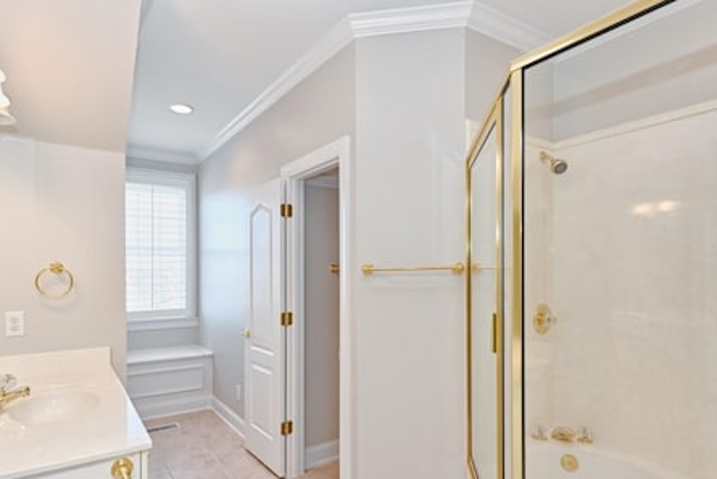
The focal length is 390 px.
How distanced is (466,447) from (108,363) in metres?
1.88

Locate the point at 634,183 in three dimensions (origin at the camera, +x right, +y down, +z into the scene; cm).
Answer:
(124, -25, 197)

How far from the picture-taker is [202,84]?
2636mm

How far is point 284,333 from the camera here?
8.16 ft

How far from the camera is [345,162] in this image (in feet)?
6.88

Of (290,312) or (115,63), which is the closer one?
(115,63)

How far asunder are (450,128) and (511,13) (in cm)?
64

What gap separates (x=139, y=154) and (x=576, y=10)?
12.2 feet

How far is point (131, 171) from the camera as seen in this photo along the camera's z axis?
3.75m

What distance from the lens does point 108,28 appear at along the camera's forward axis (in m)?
1.65

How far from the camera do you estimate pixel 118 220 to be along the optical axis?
2052 mm

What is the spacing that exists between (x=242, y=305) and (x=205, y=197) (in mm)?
1422

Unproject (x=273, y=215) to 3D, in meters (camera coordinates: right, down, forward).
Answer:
(-0.60, -0.16, 2.63)

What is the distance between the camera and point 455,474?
1.89 m

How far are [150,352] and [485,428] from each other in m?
3.29

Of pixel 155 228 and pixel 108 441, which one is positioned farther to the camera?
pixel 155 228

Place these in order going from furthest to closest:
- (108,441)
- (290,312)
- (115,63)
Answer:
1. (290,312)
2. (115,63)
3. (108,441)

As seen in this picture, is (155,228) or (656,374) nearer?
(656,374)

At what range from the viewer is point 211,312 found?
3.69 m

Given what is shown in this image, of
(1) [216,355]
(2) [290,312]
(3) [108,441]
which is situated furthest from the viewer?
(1) [216,355]

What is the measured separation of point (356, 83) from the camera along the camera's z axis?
208 centimetres

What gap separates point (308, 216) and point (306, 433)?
1.57 metres

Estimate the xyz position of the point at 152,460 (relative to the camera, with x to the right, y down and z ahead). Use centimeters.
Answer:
(-150, 160, 257)
